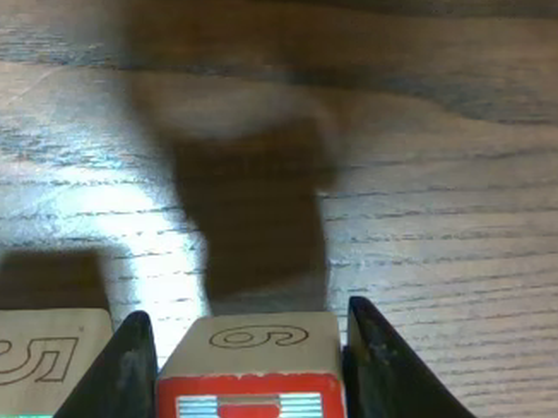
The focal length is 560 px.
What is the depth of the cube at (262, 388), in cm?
8.5
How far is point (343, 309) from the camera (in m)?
0.125
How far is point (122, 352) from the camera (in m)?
0.078
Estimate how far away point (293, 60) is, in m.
0.105
